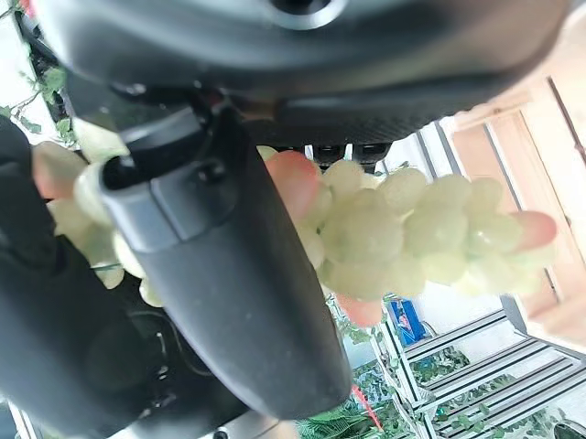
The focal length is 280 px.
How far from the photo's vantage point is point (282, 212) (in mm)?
63

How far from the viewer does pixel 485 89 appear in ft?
0.173

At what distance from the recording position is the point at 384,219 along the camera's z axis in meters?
0.094

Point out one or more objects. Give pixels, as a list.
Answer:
- grapes [403, 237]

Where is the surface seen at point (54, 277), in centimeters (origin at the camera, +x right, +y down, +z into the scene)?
(-6.4, 1.4, 7.3)

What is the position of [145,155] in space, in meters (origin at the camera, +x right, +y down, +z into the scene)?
(-0.028, -0.014, 0.052)

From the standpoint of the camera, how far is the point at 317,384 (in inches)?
2.77

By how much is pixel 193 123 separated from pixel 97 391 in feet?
0.279

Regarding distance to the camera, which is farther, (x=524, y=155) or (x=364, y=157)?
(x=524, y=155)

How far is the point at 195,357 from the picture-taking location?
11.8 cm

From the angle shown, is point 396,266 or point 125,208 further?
point 396,266

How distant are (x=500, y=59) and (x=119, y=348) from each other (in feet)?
0.397

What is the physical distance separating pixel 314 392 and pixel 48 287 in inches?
2.93

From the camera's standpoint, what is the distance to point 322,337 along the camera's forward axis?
0.070m

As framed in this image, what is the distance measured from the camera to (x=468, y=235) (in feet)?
0.336

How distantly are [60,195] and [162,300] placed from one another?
0.089 metres

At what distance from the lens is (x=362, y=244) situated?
0.093m

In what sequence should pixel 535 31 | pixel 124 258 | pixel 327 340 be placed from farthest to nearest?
pixel 124 258, pixel 327 340, pixel 535 31
